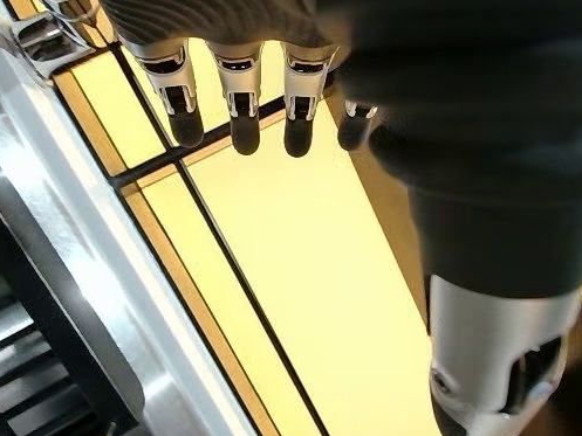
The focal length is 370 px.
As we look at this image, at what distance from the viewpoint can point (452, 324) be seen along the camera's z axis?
0.07 metres

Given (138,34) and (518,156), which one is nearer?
(518,156)

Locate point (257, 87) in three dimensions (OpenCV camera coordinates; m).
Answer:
(-0.016, -0.063, 0.176)

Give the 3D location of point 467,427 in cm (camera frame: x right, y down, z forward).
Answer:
(4.0, 4.8, 8.6)

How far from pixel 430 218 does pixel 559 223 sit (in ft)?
0.06

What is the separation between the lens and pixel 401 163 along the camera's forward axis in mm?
63

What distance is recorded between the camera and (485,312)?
67 mm

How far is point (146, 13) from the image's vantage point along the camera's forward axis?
3.36 inches

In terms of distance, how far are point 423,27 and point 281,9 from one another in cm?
3.8

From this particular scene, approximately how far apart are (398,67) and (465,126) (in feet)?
0.04

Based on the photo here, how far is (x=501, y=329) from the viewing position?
0.223 ft

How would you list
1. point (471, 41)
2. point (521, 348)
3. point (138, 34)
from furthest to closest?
point (138, 34) > point (521, 348) > point (471, 41)

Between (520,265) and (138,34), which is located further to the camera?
(138,34)

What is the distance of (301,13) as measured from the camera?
0.07 m

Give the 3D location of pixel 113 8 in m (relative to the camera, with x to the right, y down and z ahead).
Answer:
(-0.042, -0.049, 0.085)

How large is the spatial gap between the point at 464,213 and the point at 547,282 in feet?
0.06

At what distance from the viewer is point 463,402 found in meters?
0.08

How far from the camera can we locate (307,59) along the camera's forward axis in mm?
152

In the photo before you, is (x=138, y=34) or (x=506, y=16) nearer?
(x=506, y=16)

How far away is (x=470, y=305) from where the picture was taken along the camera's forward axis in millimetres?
68

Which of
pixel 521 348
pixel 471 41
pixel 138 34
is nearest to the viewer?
pixel 471 41

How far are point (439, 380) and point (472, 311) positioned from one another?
2.9 centimetres

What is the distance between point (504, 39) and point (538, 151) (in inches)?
0.59
